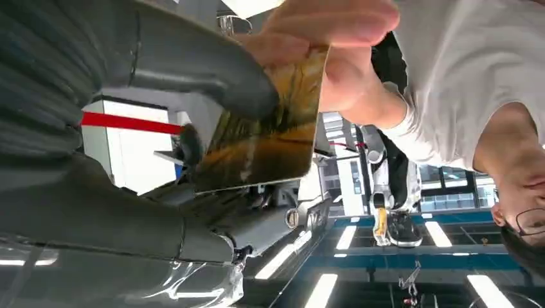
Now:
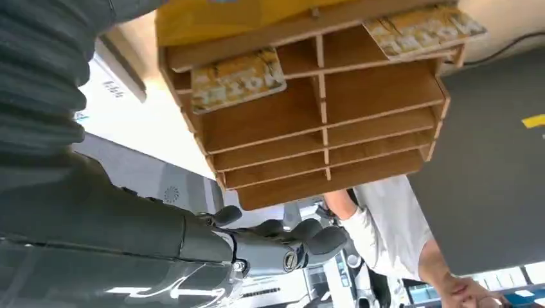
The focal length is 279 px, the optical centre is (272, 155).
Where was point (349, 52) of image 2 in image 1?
out of view
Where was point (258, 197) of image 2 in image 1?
out of view
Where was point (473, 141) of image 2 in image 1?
out of view
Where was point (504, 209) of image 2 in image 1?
out of view
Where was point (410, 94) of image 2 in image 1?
out of view
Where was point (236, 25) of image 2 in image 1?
out of view
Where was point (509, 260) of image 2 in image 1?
out of view
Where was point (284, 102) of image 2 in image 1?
out of view
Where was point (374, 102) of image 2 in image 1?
out of view
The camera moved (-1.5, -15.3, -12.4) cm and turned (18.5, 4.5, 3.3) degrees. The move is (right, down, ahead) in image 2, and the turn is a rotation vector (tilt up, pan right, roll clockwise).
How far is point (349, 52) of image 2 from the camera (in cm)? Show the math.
Match in image 1: out of view, so can't triangulate
Depth by eye: about 19.6 cm
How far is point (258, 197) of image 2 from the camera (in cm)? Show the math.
Match in image 1: out of view, so can't triangulate
Depth by eye: about 28.9 cm
